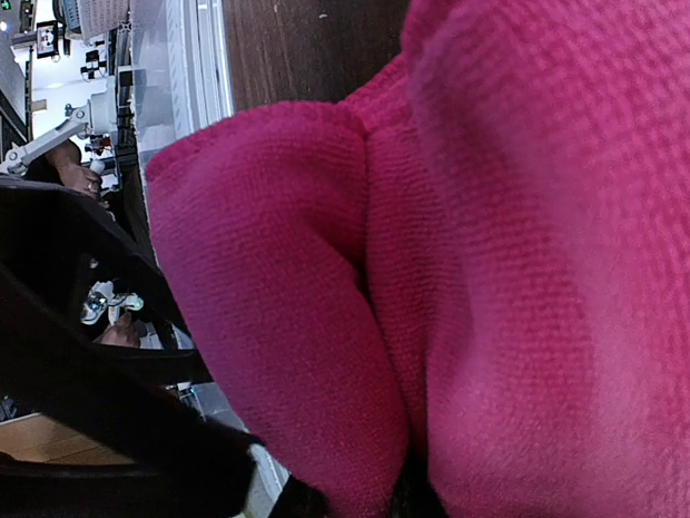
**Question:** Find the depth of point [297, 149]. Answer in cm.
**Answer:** 6.5

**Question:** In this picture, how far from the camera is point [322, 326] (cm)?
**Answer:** 6.5

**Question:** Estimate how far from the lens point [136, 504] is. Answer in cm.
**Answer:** 5.1

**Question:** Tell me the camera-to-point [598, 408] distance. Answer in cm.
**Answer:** 5.0

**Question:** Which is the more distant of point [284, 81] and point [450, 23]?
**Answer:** point [284, 81]

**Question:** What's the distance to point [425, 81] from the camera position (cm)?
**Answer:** 6.3

